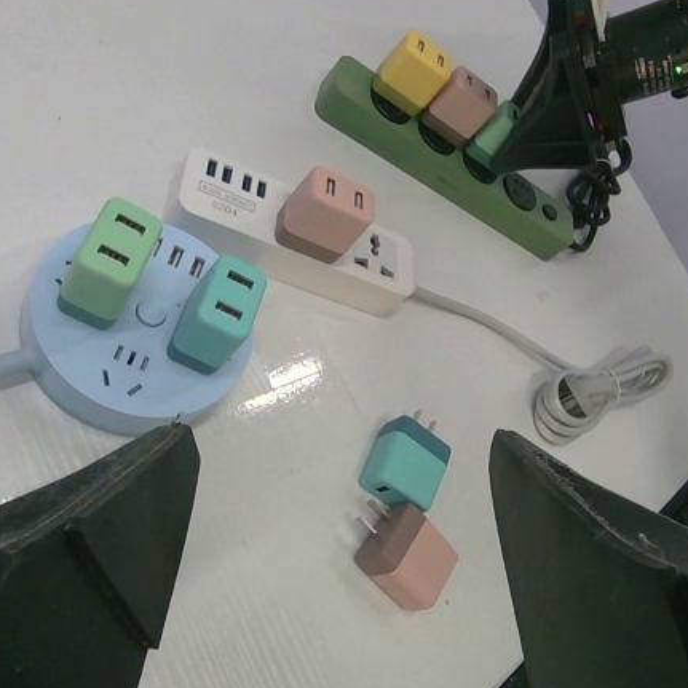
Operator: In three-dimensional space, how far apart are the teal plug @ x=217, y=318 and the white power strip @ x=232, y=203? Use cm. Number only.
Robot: 10.9
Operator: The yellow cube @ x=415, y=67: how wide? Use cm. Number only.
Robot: 4.3
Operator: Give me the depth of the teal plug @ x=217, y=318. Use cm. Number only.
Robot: 26.9
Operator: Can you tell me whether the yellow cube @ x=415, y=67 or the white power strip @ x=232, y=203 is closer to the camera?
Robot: white power strip
